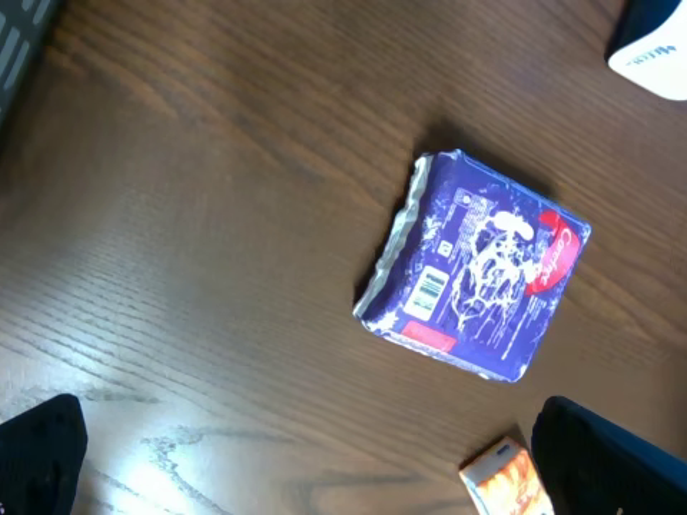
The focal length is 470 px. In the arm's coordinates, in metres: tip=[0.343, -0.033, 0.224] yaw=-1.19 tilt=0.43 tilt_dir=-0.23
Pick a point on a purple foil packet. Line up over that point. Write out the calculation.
Purple foil packet: at (485, 243)
Where the gripper would land: (218, 273)
Error right in the image ≈ 0.166 m
Error up in the image ≈ 0.023 m
Image right, in the arm's axes = (cos(yaw), sin(yaw)) = (cos(-1.19), sin(-1.19)) = (0.372, -0.928)
Image up, in the arm's axes = (-sin(yaw), cos(yaw)) = (0.928, 0.372)
Move = error right × image right + error up × image up = 0.166 × (0.372, -0.928) + 0.023 × (0.928, 0.372) = (0.083, -0.145) m
New position = tip + move = (0.343, -0.033) + (0.083, -0.145) = (0.426, -0.178) m
Distance to move = √(0.083² + (-0.145)²) = 0.167 m
Lined up before moving (within 0.02 m)? 0.167 ≥ 0.02, so no
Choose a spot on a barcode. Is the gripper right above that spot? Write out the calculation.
Barcode: at (425, 295)
Where the gripper would land: (218, 273)
Error right in the image ≈ 0.125 m
Error up in the image ≈ -0.010 m
Image right, in the arm's axes = (cos(yaw), sin(yaw)) = (cos(-1.19), sin(-1.19)) = (0.372, -0.928)
Image up, in the arm's axes = (-sin(yaw), cos(yaw)) = (0.928, 0.372)
Move = error right × image right + error up × image up = 0.125 × (0.372, -0.928) + (-0.010) × (0.928, 0.372) = (0.037, -0.120) m
New position = tip + move = (0.343, -0.033) + (0.037, -0.120) = (0.380, -0.153) m
Distance to move = √(0.037² + (-0.120)²) = 0.126 m
Lined up (within 0.02 m)? 0.126 ≥ 0.02, so no
